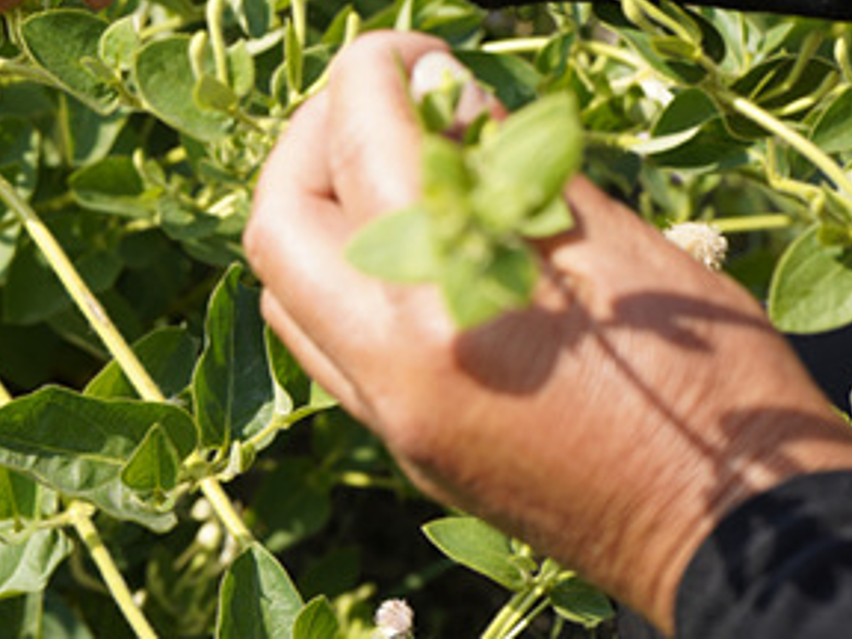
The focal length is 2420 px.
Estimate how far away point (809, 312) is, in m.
0.732
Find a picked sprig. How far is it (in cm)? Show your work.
Pixel: (480, 205)
Edges: (424, 282), (560, 93)
Size in pixels = sqrt((560 - 424)^2 + (282 - 93)^2) = 233 px
True size ≈ 5.2 cm
Depth = focal length * true size / size in pixels = 2420 * 5.2 / 233 = 54.0 cm
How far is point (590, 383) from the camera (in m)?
0.605
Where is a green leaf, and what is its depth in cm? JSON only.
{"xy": [81, 445], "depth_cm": 73.6}
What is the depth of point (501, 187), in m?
0.543
